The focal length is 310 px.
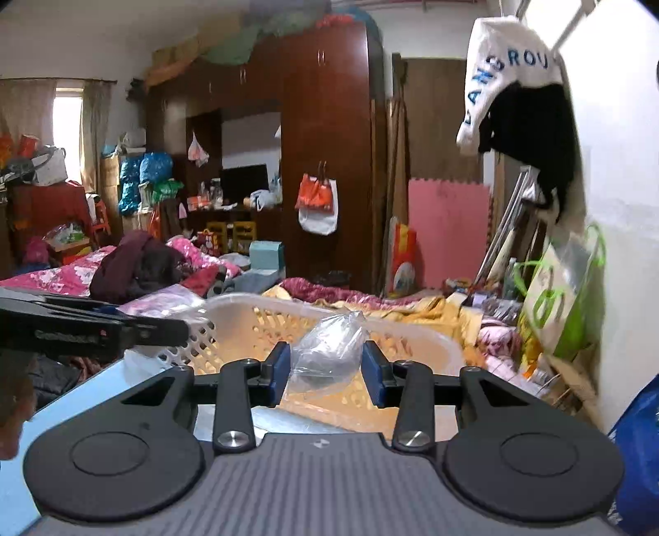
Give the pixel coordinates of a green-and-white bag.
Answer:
[560, 297]

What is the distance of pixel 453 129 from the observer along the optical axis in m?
2.34

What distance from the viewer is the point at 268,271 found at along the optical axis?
2.62 metres

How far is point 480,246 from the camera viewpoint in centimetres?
244.9

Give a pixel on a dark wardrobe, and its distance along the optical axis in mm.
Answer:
(325, 144), 2301 mm

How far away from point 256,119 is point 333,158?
1242 millimetres

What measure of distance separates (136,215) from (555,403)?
3.62 m

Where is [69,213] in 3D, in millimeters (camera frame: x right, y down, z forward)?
(-2560, -627, 2215)

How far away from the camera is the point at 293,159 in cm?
244.0

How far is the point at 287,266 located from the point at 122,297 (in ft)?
5.84

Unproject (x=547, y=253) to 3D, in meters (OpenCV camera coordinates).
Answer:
(0.654, -0.068, 0.739)

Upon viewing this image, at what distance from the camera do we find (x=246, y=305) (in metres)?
0.35

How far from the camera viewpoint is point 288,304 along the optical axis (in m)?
0.33

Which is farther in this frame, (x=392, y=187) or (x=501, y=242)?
(x=392, y=187)

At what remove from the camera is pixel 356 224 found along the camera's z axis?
239.0 centimetres

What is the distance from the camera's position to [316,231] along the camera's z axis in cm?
246.4

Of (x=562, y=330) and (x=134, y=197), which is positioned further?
(x=134, y=197)

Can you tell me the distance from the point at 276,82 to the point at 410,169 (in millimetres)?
1422

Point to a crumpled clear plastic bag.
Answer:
(330, 351)

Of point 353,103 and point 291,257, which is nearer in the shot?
point 353,103
